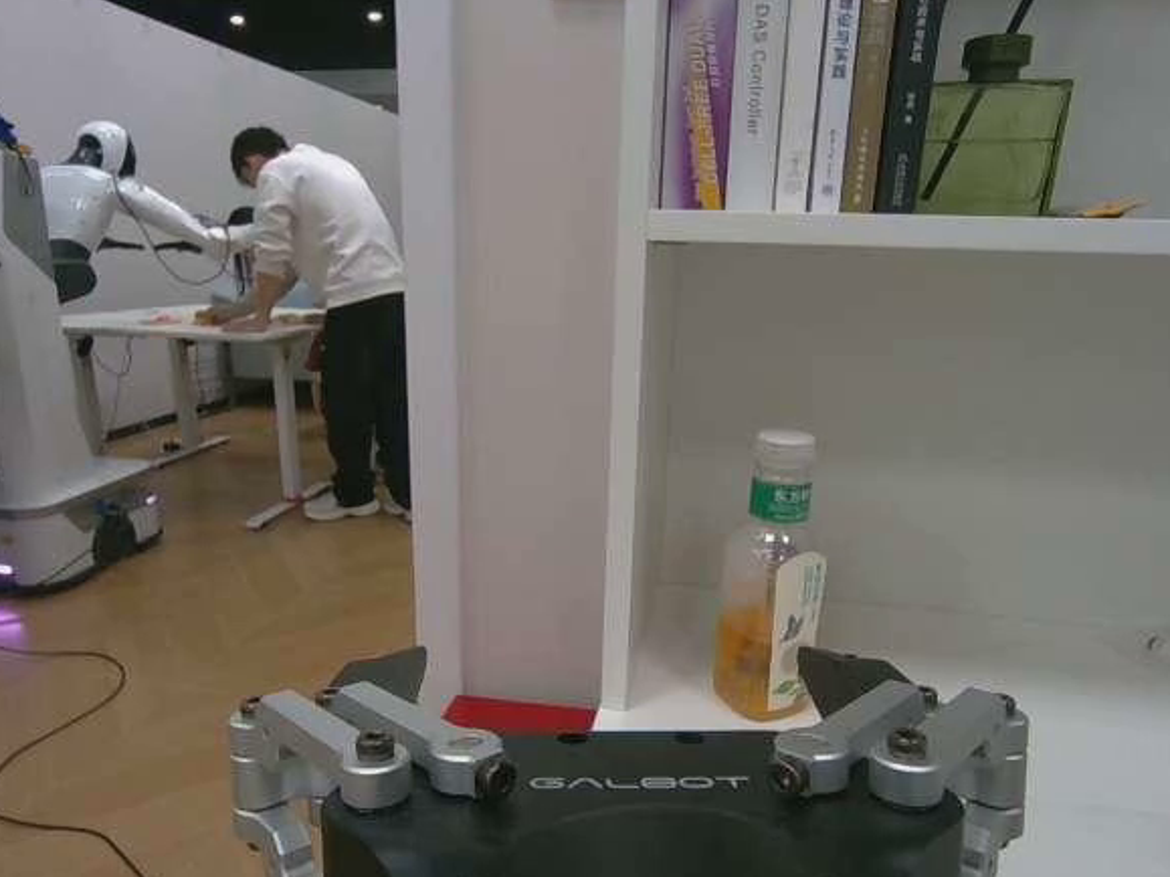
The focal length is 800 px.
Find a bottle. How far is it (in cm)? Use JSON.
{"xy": [774, 574], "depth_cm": 53.2}
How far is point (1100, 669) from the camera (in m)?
0.652
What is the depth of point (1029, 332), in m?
0.666
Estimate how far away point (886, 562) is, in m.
0.746
